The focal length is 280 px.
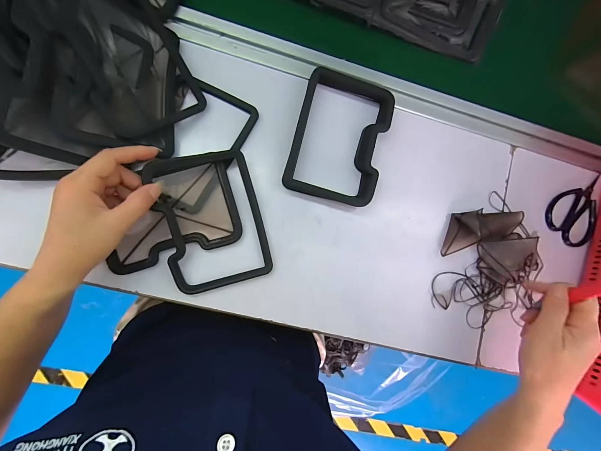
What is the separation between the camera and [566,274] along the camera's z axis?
385 millimetres

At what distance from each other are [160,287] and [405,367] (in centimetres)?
60.4

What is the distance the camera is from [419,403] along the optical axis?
1103mm

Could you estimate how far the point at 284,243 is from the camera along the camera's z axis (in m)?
0.330

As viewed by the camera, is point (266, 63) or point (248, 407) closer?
point (248, 407)

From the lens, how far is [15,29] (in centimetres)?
22.7

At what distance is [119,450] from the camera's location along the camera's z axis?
162mm

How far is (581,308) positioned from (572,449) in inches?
57.14

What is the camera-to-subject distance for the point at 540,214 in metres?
0.381

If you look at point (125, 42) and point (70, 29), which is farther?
point (125, 42)

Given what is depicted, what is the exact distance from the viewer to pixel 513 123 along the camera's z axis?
0.393 m

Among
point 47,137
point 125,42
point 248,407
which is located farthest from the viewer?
point 125,42

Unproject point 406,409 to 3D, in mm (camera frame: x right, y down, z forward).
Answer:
(427, 743, 1110)

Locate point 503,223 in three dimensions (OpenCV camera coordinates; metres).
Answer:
(0.263, -0.003, 0.357)

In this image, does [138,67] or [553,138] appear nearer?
[138,67]

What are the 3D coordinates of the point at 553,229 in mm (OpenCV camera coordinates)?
(348, 6, 378)

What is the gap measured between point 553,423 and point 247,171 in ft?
1.315

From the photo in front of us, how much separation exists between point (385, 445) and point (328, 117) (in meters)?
1.268

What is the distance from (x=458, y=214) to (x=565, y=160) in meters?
0.190

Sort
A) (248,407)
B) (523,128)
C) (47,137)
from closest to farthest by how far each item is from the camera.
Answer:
(248,407) → (47,137) → (523,128)

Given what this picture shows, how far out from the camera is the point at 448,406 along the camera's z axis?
1.064 m

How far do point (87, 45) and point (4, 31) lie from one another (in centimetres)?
5.5

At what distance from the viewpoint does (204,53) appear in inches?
12.81
